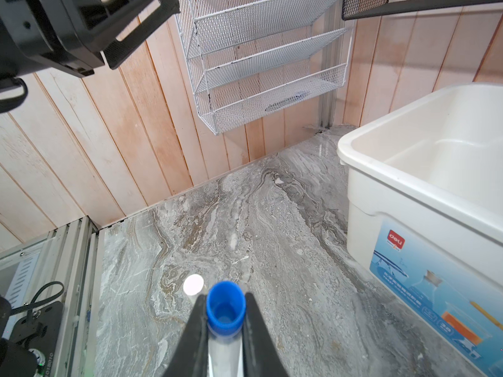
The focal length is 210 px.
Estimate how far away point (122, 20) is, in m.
0.118
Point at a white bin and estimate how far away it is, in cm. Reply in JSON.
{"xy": [443, 162], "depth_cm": 31.8}
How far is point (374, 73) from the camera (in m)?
0.502
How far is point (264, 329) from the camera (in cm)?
7.1
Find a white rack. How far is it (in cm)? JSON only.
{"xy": [231, 85], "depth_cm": 49.5}
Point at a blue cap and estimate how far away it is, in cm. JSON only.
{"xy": [227, 305], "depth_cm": 8.0}
